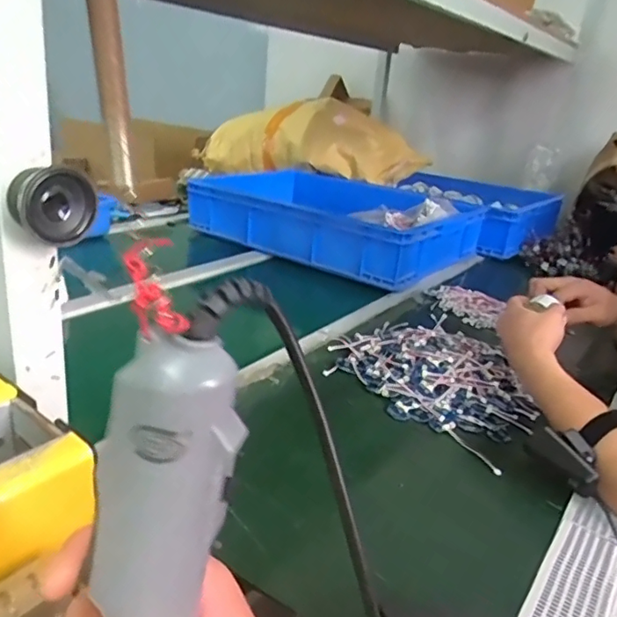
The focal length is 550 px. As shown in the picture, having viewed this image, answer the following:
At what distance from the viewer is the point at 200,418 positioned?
170mm

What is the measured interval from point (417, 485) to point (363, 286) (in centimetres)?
52.8

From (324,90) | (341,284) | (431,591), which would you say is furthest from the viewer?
(324,90)

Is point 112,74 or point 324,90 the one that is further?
point 324,90

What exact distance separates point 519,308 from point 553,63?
138.0 centimetres

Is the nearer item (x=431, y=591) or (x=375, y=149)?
(x=431, y=591)

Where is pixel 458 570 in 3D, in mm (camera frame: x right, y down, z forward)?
(162, 284, 592)

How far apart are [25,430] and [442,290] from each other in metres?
0.797

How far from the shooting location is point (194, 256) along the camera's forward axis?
1.323 meters

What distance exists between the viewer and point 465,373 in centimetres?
69.8

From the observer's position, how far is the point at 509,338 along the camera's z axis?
658mm

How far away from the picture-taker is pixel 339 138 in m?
1.610

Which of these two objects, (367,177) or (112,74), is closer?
(112,74)

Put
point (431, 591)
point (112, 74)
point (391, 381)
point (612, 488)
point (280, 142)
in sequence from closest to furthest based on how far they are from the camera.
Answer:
point (112, 74) → point (612, 488) → point (431, 591) → point (391, 381) → point (280, 142)

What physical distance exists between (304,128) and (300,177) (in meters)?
0.164

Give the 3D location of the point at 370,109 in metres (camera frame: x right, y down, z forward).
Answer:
(0.269, -0.864, 2.375)

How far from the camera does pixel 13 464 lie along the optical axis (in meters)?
0.293

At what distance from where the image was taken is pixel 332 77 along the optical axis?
235.8cm

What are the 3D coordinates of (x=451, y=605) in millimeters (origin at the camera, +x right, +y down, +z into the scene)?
(153, 318, 587)

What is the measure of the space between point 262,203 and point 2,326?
0.811m

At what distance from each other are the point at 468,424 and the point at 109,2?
0.598m

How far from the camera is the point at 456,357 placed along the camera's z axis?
72.2 centimetres

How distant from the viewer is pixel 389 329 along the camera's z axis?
81.3 cm
